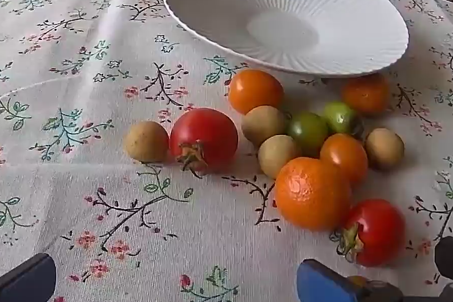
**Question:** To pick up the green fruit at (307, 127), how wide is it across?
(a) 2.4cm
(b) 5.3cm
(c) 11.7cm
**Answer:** a

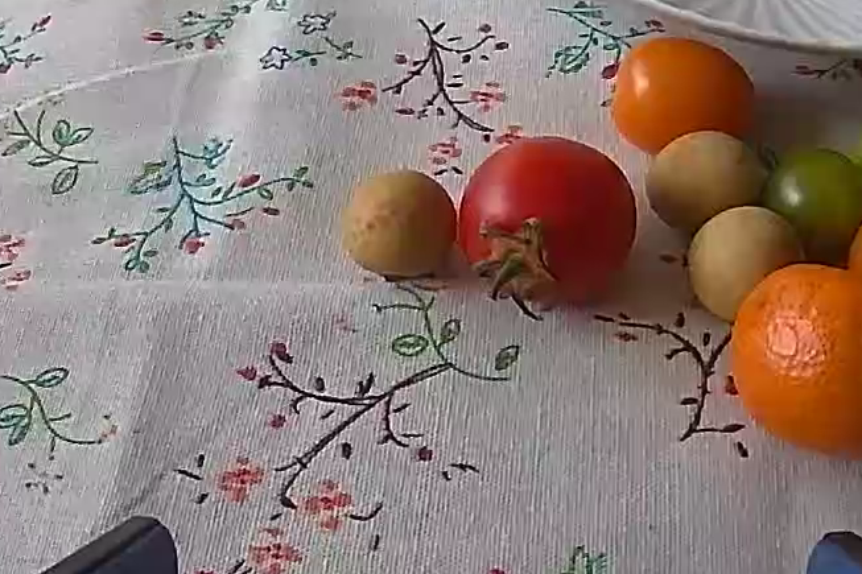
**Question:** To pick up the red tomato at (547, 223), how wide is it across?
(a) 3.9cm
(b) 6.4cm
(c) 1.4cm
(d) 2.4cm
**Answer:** a

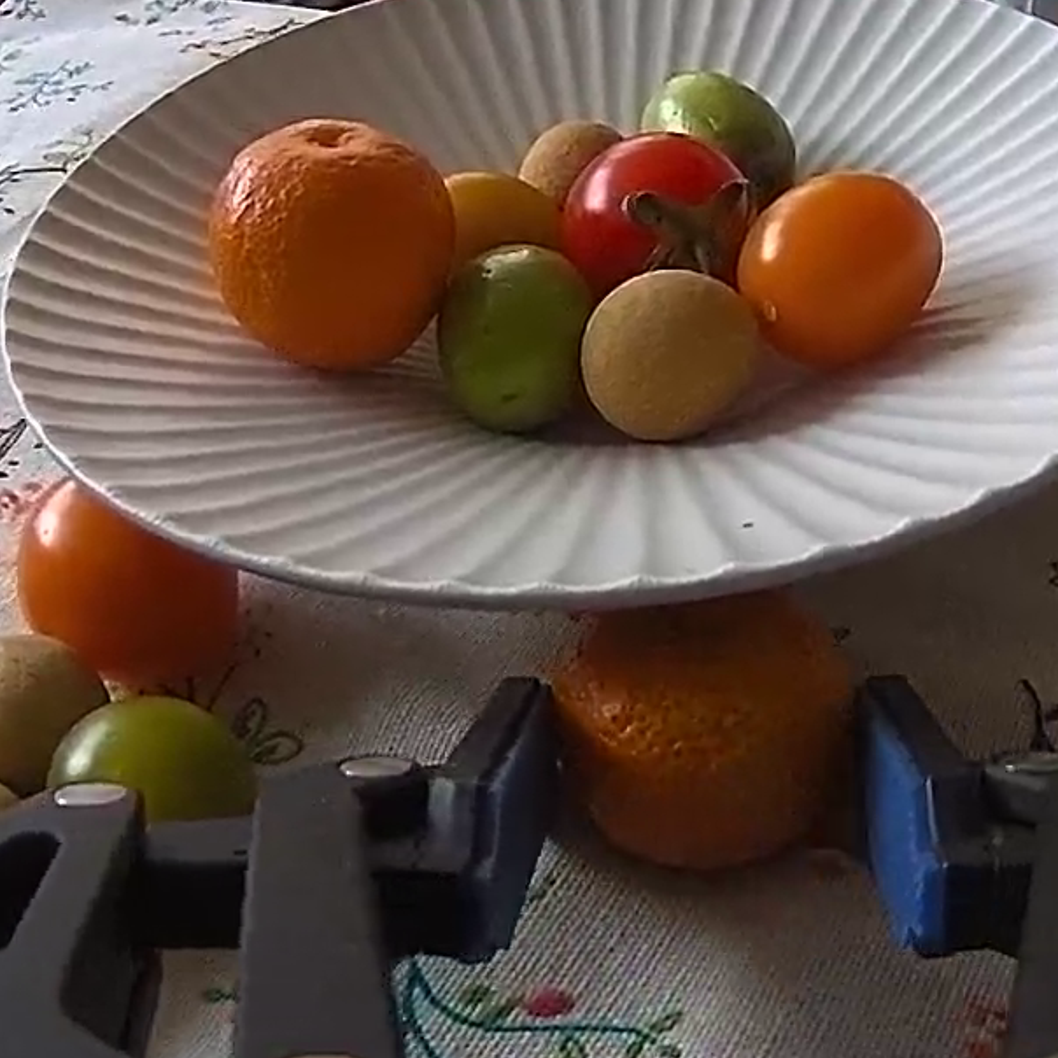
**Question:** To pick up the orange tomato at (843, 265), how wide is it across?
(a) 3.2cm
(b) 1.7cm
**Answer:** a

